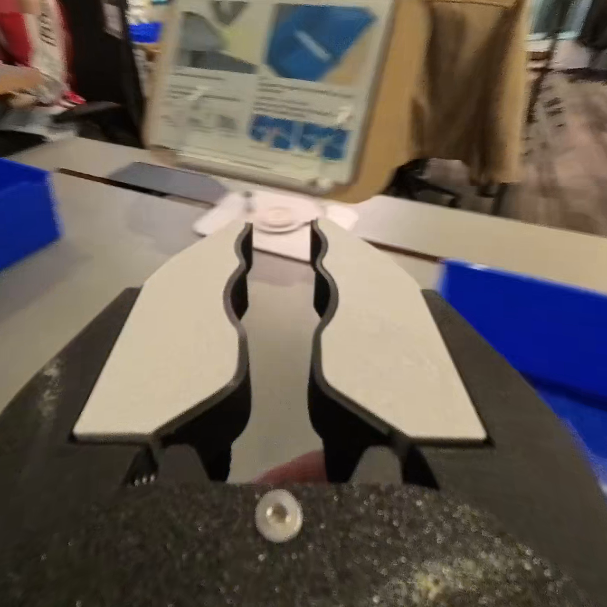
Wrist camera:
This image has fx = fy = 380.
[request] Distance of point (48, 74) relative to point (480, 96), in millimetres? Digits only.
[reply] 1564
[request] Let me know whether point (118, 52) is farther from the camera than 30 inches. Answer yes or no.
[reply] yes
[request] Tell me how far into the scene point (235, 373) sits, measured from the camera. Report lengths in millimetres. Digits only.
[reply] 75
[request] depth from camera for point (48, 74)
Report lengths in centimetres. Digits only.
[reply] 104.0
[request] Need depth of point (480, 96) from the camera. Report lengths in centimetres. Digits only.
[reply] 148.4
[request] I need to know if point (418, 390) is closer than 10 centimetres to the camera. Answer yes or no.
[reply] yes
